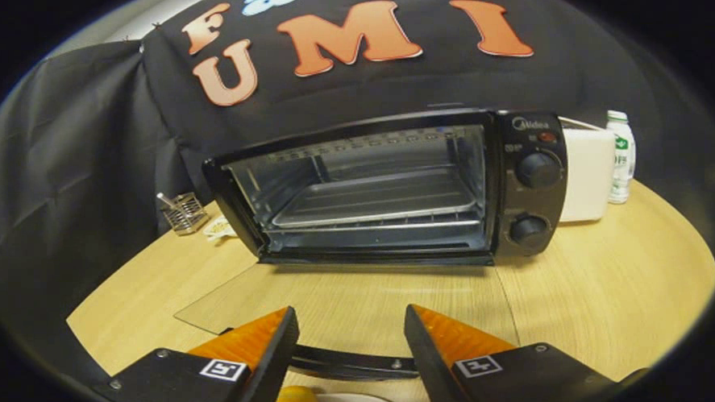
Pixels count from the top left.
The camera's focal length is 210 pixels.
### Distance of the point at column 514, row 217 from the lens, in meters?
~0.152m

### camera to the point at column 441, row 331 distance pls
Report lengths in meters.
~0.095m

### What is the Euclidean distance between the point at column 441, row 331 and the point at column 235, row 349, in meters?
~0.112m

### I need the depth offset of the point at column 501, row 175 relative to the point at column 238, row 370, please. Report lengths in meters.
~0.086m

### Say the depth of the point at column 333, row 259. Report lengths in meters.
~0.242m

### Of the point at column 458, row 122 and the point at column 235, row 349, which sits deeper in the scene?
the point at column 458, row 122

